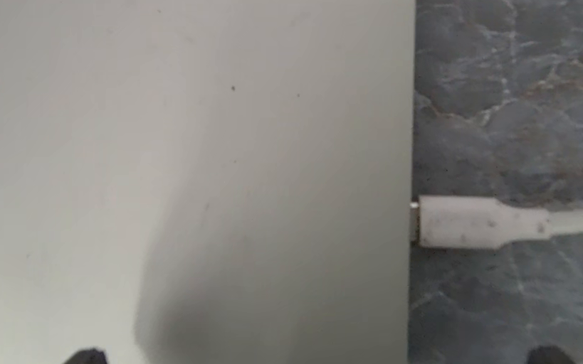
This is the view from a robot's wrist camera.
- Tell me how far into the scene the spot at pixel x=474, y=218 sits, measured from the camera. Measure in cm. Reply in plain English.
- Seen from the camera, the spot at pixel x=474, y=218 lies at a depth of 11.6 cm.
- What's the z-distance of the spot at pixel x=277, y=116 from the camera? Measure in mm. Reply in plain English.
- The camera is separated from the spot at pixel x=277, y=116 by 111 mm.
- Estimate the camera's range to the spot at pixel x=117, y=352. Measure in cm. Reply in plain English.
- The distance between the lens and the spot at pixel x=117, y=352 is 12.1 cm.
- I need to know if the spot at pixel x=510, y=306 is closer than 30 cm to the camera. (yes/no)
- Yes
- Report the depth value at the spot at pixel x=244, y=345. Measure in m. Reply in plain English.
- The distance between the lens and the spot at pixel x=244, y=345 is 0.117 m.
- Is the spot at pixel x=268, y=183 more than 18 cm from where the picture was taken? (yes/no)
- No
